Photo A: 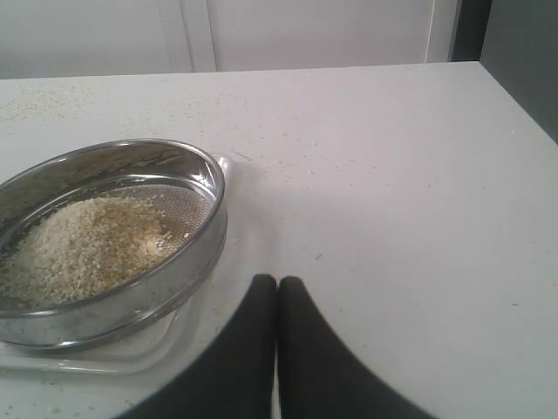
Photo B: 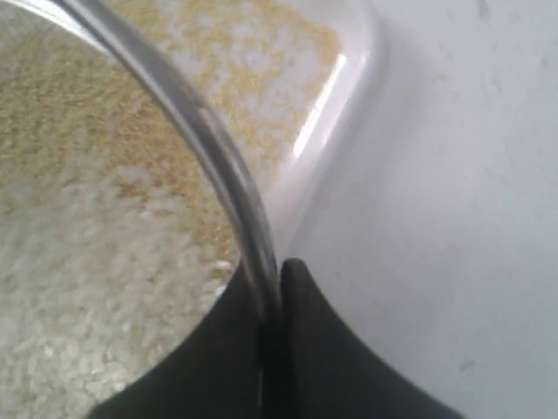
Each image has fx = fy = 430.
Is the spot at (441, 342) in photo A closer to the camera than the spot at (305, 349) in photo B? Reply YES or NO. NO
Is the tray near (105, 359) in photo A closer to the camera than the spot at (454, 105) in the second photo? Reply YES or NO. NO
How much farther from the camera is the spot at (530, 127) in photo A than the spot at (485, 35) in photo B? 313 mm
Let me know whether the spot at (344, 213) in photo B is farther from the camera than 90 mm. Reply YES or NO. YES
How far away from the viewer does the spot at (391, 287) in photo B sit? about 202 mm
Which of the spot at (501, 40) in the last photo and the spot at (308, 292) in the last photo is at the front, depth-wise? the spot at (308, 292) in the last photo
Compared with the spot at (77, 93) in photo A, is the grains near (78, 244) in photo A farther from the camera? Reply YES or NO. NO
